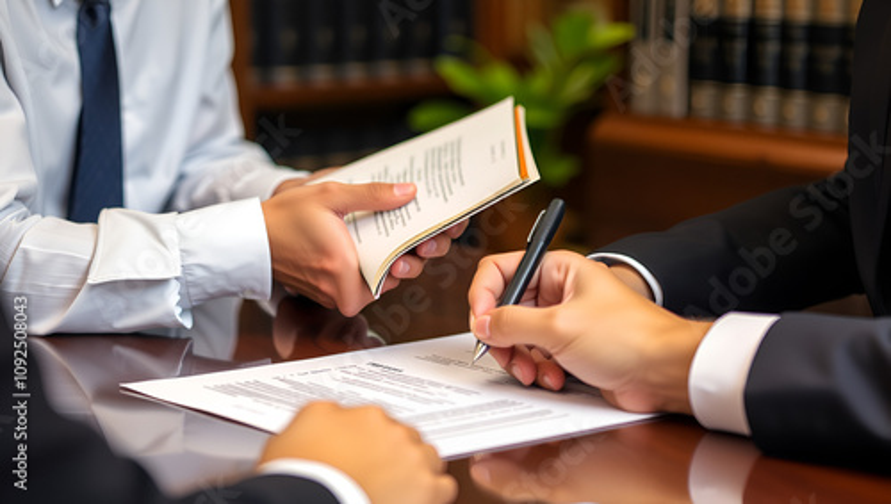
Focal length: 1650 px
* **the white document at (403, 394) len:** 11.6 inches
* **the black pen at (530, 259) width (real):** 0.4 inches
